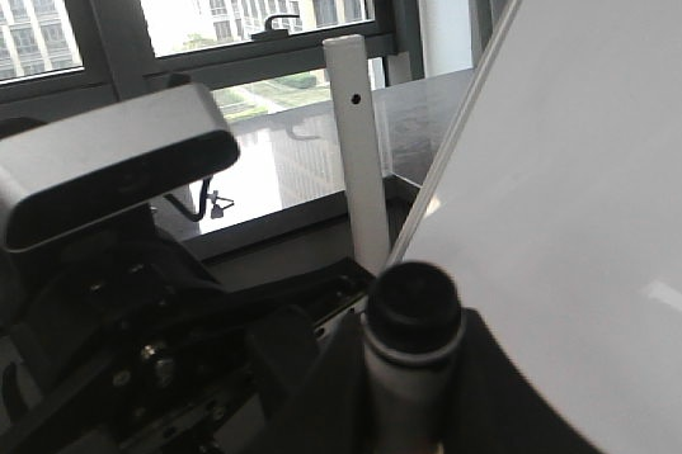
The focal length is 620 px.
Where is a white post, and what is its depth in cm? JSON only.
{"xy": [346, 53], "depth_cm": 57.9}
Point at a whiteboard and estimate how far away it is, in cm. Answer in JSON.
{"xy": [614, 203], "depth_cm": 44.6}
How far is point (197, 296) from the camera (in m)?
0.208
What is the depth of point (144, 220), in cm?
24.3
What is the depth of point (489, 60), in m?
0.615
